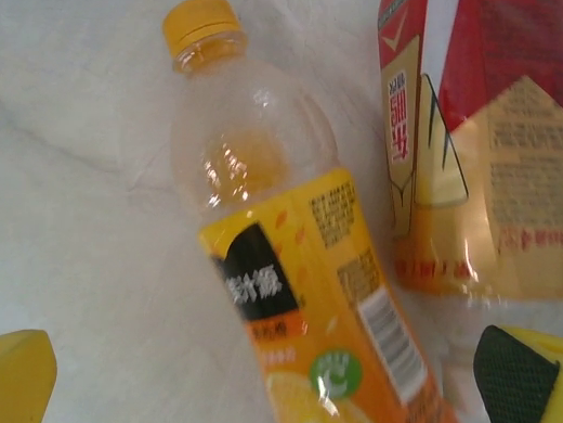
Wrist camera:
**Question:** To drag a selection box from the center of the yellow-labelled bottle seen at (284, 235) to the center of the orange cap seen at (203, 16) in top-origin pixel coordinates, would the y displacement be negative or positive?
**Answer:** Negative.

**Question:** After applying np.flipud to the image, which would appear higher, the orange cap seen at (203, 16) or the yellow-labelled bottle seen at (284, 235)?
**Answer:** The yellow-labelled bottle.

